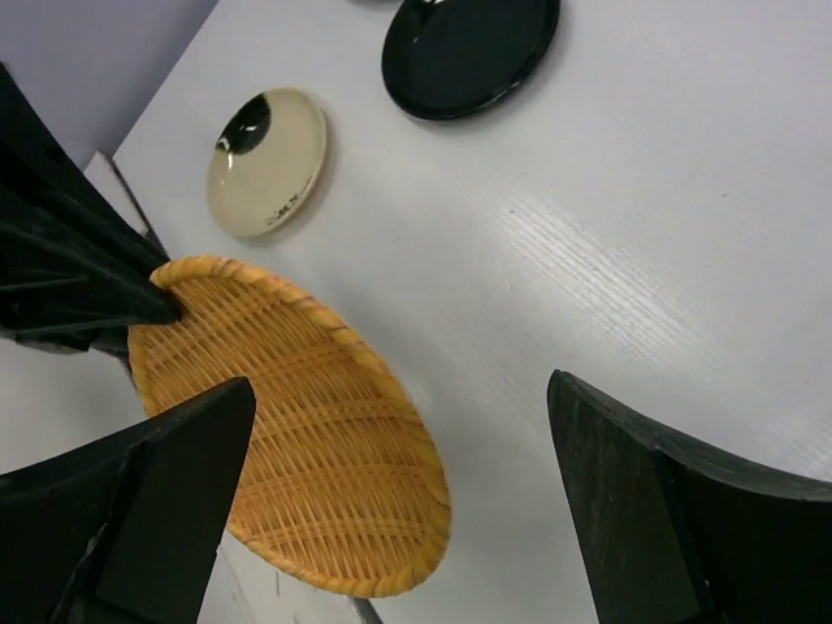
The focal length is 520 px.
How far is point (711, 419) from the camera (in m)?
0.278
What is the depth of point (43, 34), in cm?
54.5
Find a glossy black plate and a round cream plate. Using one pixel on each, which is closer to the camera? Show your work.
Glossy black plate: pixel (472, 46), depth ≈ 40.3 cm
Round cream plate: pixel (267, 160), depth ≈ 49.5 cm
Compare the depths: 40.3 < 49.5
Closer: glossy black plate
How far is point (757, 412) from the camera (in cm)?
26.9
